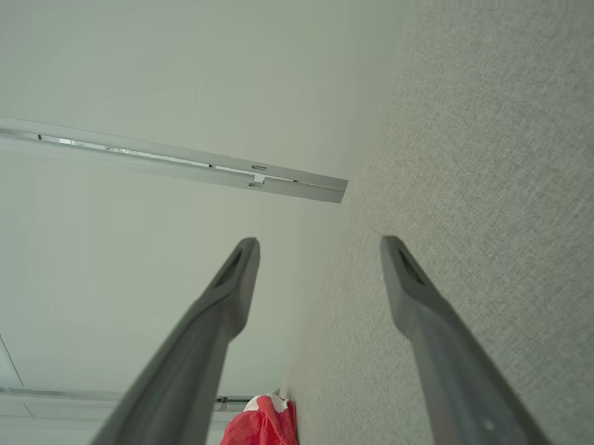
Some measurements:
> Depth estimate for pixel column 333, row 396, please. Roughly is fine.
346 millimetres
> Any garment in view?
yes
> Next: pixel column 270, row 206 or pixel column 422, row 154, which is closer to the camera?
pixel column 422, row 154
